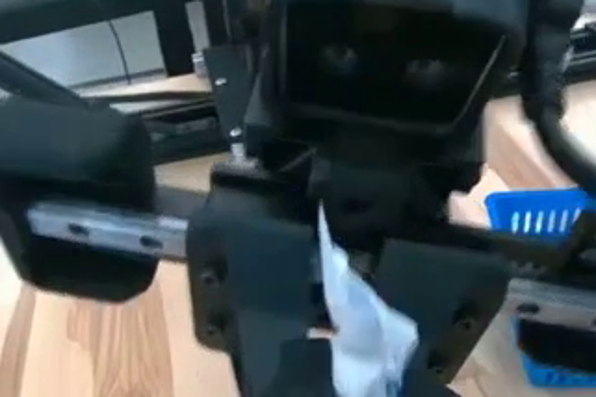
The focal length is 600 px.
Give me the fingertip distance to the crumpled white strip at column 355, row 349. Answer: Approximately 0.022 m.
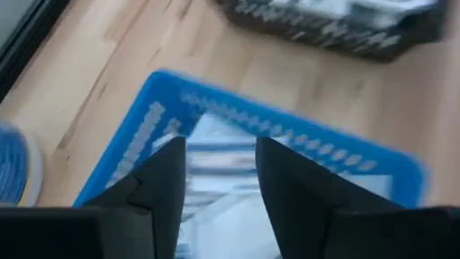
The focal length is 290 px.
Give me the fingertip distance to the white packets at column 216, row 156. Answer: Approximately 0.083 m.
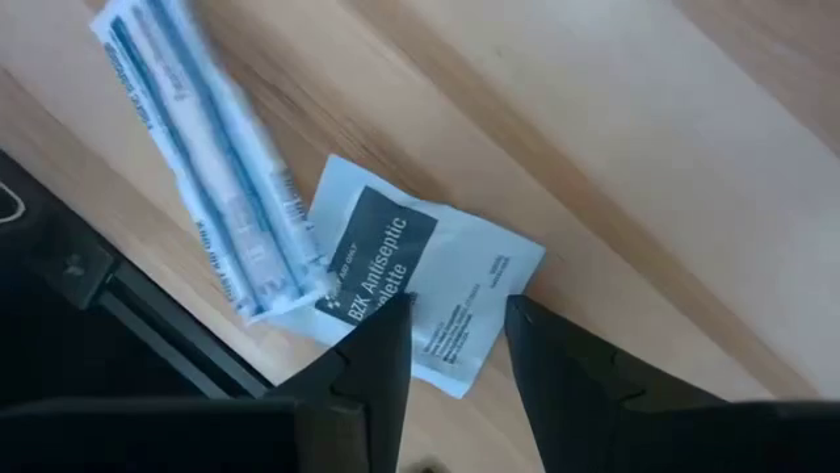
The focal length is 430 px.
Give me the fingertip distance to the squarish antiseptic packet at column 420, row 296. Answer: Approximately 0.013 m.
